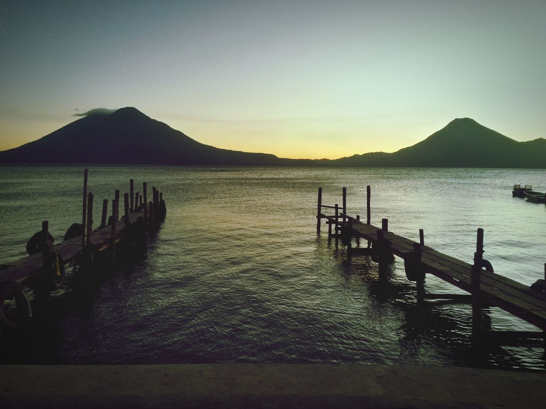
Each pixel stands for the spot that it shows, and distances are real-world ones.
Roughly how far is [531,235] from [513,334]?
18.6 metres

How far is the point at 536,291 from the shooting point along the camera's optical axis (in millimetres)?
8031

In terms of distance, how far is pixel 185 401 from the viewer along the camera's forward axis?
4.07 meters

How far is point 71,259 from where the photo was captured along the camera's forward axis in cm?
1274

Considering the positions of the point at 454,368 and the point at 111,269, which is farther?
the point at 111,269

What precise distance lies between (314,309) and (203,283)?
4.82m

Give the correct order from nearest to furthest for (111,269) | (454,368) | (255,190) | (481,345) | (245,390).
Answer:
(245,390) < (454,368) < (481,345) < (111,269) < (255,190)

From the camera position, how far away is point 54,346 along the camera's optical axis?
823cm

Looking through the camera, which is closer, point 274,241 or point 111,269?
point 111,269

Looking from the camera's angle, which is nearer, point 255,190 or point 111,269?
point 111,269

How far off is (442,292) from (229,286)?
8.21 m

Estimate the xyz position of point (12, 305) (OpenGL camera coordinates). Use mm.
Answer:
(-8856, -3431, -10742)

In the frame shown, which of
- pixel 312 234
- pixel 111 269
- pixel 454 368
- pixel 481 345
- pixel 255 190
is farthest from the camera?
pixel 255 190

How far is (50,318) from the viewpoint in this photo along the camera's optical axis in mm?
9914

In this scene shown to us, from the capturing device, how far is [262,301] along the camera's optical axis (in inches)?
431

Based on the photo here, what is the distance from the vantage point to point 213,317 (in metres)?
9.70

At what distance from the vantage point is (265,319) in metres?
9.59

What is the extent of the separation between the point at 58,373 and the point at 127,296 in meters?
7.30

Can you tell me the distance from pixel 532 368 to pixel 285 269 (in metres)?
9.26

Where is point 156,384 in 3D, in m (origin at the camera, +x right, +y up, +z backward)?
(-1.64, -2.54, -4.45)

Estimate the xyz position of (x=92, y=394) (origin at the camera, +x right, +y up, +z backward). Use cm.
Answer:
(-240, -253, -420)

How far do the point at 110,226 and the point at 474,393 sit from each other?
2024 centimetres

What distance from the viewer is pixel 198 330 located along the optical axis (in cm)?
891
